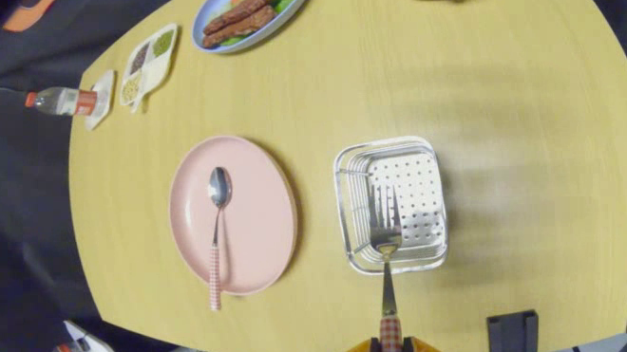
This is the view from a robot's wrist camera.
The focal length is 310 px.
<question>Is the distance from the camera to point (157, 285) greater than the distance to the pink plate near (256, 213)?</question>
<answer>yes</answer>
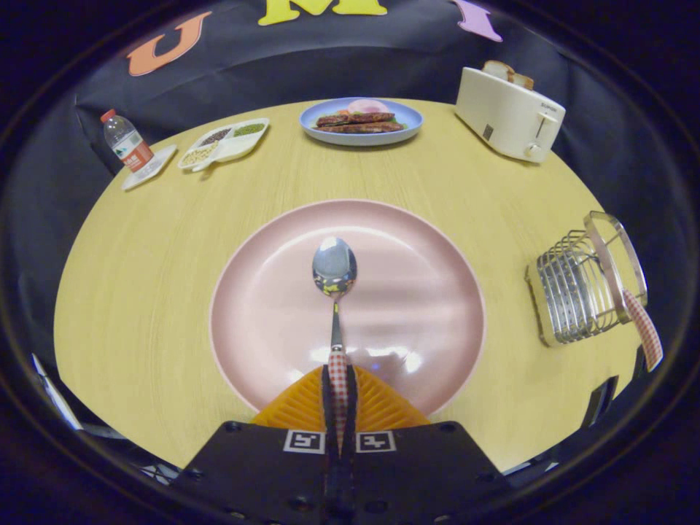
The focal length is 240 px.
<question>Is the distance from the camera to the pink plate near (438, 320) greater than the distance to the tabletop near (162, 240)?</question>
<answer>no</answer>
